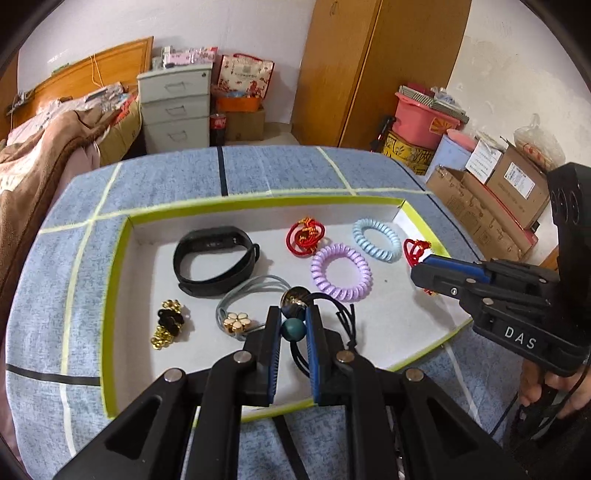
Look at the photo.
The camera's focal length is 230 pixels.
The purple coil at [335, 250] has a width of 0.053 m.
